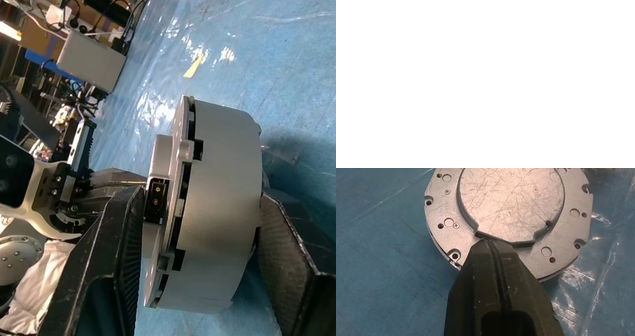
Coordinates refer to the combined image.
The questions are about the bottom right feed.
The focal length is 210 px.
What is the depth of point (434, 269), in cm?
13.9
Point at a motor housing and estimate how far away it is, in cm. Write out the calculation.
Position in the image: (508, 200)
Opposite edges: (424, 192), (591, 214)
Span in the image = sqrt((591 - 424)**2 + (214 - 192)**2) = 168 px
Real span ~ 9.0 cm
Depth = focal length * real span / span in the image = 210 * 9.0 / 168 = 11.2 cm
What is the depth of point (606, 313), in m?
0.113
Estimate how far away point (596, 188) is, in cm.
17.8
